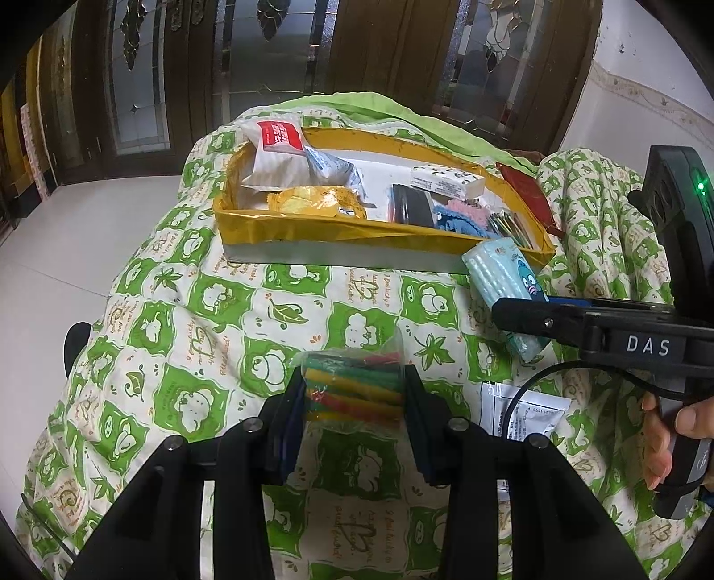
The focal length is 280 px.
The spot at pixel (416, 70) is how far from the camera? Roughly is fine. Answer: 73 centimeters.
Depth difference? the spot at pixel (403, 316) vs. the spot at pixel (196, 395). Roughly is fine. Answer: 6 centimeters.
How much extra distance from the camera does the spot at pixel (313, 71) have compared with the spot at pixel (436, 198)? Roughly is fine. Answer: 48 centimeters.
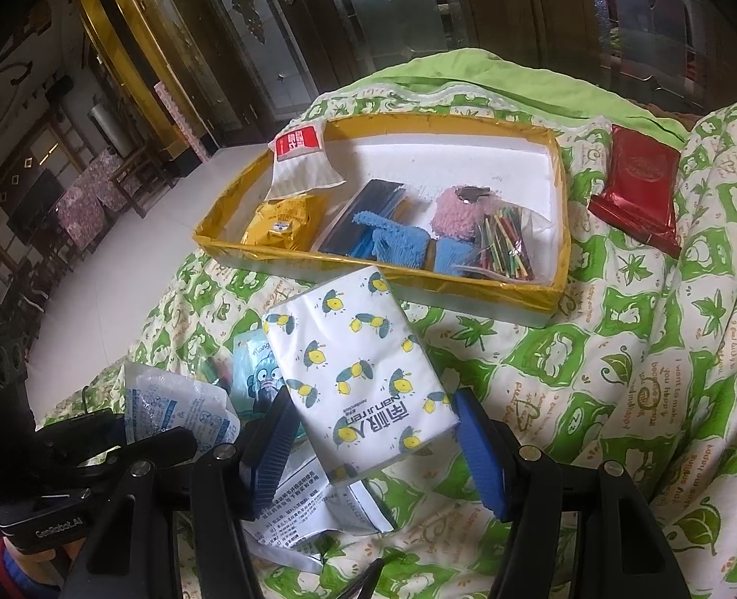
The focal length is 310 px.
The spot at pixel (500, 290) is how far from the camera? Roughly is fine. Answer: 14 centimeters.
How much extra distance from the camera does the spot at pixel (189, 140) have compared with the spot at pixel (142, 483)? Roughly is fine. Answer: 195 centimeters.
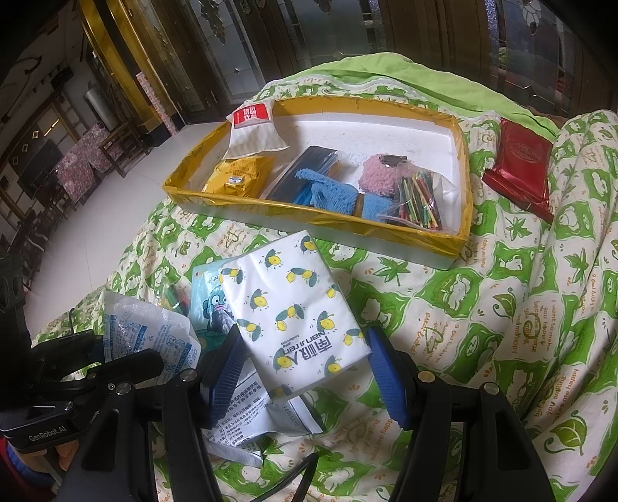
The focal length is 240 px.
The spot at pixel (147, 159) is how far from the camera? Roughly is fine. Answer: 188 centimeters.
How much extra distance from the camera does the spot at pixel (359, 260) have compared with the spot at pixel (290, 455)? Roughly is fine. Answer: 6 centimeters.
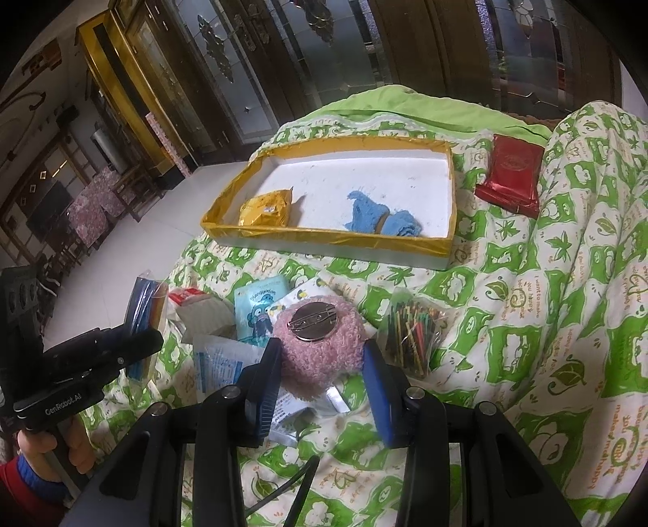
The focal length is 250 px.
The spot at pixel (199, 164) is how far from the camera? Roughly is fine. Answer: 233 centimeters.
